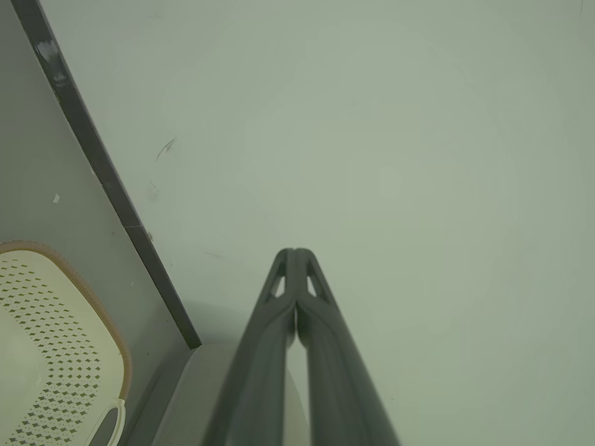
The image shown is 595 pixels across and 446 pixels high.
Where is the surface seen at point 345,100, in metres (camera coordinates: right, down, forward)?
(0.077, -0.198, 0.478)

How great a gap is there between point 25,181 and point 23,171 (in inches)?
0.59

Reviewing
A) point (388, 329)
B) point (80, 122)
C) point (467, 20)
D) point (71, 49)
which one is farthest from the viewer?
point (388, 329)

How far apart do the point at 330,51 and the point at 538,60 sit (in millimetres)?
301

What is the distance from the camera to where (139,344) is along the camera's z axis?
2.251 ft

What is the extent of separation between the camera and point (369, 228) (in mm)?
604

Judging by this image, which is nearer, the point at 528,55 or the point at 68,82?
the point at 528,55

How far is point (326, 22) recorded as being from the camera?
423mm

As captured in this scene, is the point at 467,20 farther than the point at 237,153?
No

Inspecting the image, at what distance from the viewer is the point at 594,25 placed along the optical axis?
373mm

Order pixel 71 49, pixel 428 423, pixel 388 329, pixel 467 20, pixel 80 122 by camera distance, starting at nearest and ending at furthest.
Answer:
1. pixel 467 20
2. pixel 71 49
3. pixel 80 122
4. pixel 388 329
5. pixel 428 423

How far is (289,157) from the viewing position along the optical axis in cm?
54.3

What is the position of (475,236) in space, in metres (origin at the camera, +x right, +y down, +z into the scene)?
(0.344, 0.027, 0.579)

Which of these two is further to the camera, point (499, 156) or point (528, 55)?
point (499, 156)

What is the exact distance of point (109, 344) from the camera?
442mm

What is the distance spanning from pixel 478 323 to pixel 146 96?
2.772ft

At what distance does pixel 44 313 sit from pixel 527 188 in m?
0.78

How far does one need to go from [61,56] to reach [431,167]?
26.23 inches

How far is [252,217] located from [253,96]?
0.24 metres

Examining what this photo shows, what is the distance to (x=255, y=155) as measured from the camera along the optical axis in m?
0.55

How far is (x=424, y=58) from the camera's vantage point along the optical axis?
1.419 feet

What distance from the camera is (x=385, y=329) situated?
2.483 feet

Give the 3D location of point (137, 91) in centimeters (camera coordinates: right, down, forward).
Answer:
(-27.7, -22.8, 51.1)
